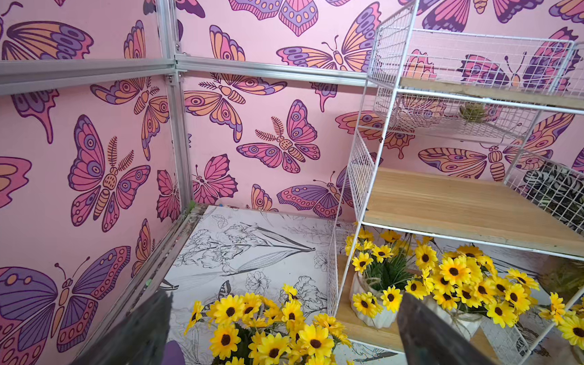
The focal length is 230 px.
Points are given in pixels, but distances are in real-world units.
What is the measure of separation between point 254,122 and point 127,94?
0.307m

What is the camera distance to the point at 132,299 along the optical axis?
18.40 inches

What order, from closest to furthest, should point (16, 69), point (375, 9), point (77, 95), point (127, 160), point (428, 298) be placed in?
1. point (16, 69)
2. point (77, 95)
3. point (428, 298)
4. point (127, 160)
5. point (375, 9)

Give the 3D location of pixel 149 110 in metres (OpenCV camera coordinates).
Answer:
(-0.347, -0.164, 0.536)

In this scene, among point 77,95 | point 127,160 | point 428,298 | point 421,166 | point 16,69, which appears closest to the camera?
point 16,69

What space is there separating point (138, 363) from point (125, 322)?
17 mm

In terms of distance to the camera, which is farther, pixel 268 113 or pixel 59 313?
pixel 268 113

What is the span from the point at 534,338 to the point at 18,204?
0.896 meters

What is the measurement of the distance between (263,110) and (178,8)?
306mm

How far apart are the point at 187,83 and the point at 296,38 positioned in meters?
0.319

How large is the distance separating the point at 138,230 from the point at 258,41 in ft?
1.734

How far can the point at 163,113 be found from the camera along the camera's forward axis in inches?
23.41

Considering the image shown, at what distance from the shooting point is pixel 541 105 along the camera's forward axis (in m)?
0.239

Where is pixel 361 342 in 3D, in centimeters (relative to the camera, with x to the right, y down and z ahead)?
(12.5, 27.0, 42.5)

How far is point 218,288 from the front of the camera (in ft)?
1.610

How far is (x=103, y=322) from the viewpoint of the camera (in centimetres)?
44.5

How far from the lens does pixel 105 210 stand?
0.429 meters

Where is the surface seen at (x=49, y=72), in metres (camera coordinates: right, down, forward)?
(-0.314, -0.134, 0.278)

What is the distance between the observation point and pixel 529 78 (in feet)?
1.922

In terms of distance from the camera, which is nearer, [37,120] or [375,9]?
[37,120]

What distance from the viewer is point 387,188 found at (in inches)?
15.78

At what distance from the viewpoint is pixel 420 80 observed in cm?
24.5

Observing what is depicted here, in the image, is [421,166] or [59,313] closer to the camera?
[59,313]
